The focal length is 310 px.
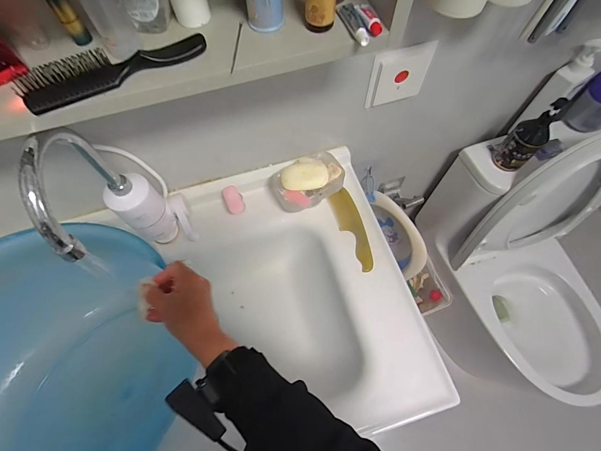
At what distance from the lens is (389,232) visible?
0.943m

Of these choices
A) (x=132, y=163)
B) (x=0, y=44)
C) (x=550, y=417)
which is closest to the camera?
(x=0, y=44)

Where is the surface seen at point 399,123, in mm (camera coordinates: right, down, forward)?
(249, -258, 787)

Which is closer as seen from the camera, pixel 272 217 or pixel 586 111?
pixel 272 217

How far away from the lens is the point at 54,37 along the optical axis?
32.9 cm

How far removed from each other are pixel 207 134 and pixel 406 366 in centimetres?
51.2

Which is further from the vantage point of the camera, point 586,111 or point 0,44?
point 586,111

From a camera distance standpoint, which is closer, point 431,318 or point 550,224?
point 550,224

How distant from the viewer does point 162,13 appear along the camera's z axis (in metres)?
0.318

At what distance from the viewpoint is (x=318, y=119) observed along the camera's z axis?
56.7cm

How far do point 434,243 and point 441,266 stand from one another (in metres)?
0.084

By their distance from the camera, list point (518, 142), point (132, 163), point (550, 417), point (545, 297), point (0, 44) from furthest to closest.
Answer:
point (545, 297) > point (550, 417) > point (518, 142) > point (132, 163) > point (0, 44)

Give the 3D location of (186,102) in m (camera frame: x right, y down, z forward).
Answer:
(-0.169, -0.182, 0.461)

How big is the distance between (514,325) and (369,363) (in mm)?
865

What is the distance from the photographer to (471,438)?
4.079ft

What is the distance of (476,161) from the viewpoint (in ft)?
2.514

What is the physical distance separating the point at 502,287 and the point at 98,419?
1.277m

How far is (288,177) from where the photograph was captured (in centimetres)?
58.1

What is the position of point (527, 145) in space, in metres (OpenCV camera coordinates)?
(0.499, -0.175, 0.685)

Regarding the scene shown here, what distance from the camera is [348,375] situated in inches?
21.14

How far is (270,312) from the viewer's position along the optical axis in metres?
0.685

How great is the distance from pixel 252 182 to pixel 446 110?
525 mm

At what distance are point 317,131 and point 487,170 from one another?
444mm
